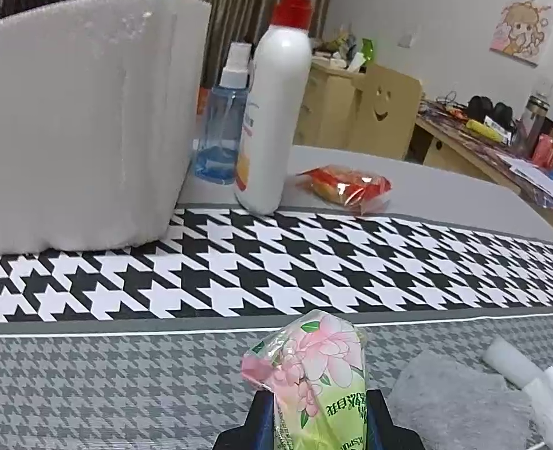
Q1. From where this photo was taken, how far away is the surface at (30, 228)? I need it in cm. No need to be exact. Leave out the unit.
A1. 20

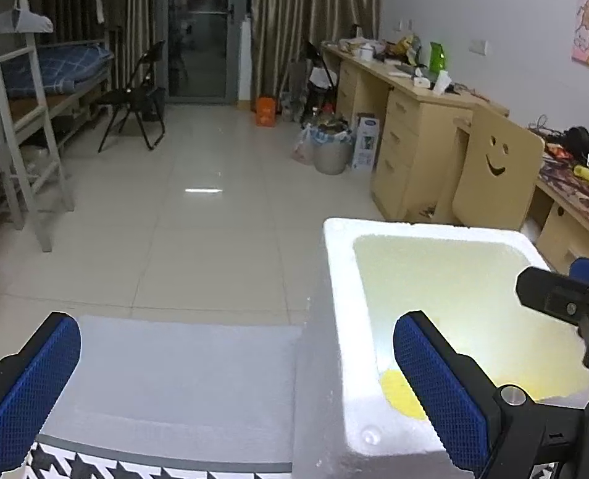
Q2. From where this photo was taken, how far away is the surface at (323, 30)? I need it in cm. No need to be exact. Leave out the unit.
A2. 317

